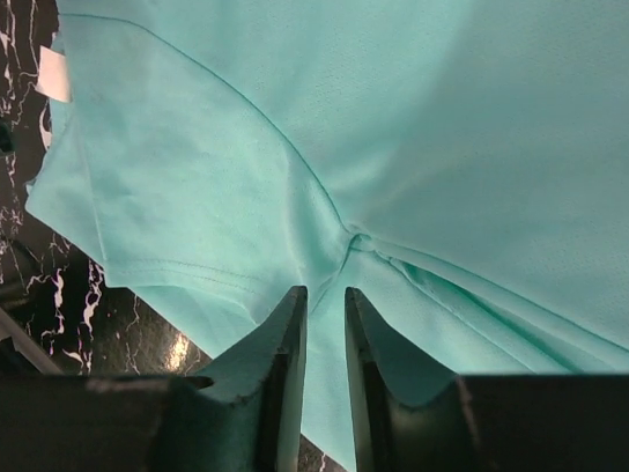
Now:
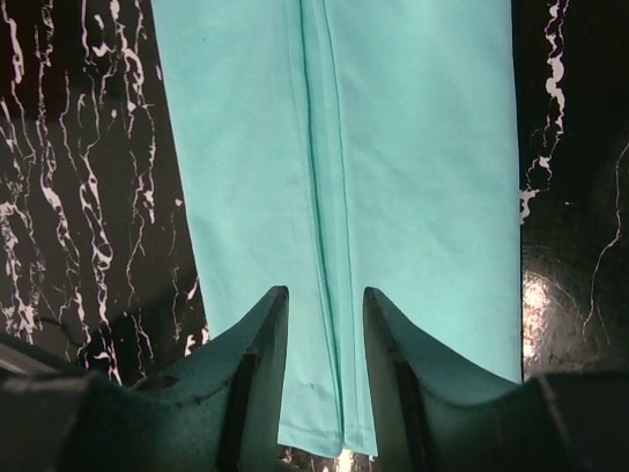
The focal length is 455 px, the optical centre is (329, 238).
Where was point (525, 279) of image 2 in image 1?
out of view
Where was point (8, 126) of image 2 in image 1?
[6, 14]
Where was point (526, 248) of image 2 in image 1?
out of view
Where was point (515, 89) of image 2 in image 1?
out of view
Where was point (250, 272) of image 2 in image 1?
[319, 415]
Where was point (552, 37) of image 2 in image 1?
out of view
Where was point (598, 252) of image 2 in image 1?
out of view
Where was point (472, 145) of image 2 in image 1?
out of view
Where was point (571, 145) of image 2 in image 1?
out of view
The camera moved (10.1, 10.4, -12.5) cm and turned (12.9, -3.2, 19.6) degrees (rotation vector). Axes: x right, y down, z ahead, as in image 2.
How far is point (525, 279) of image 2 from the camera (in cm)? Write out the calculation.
Match in image 1: out of view, so can't triangulate
Depth: about 24.9 cm
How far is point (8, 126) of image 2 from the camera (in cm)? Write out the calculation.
Match in image 1: (6, 14)
Lens distortion: small
With the camera's turn undone = (6, 14) rotated by (-12.9, 3.2, -19.6) degrees = (24, 237)
Parallax in y = 237 - 126 = 111 px
Pixels from centre = 237 - 238 = -1 px
Depth = (focal length * move down - pixels from centre * move ahead) / parallax = (455 * 10.4 - (-1) * (-12.5)) / 111 = (4732 - 12.5) / 111 = 4719.5 / 111 = 42.5 cm
